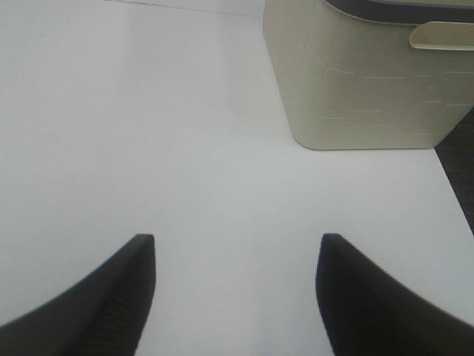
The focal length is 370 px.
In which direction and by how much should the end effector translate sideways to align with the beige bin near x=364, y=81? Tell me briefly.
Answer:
Roughly 5.4 inches right for the beige bin.
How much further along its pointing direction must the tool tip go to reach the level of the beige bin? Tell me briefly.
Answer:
About 11.4 inches, forward only.
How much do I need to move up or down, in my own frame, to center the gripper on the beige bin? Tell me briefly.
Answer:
Around 0.6 inches up, I think.
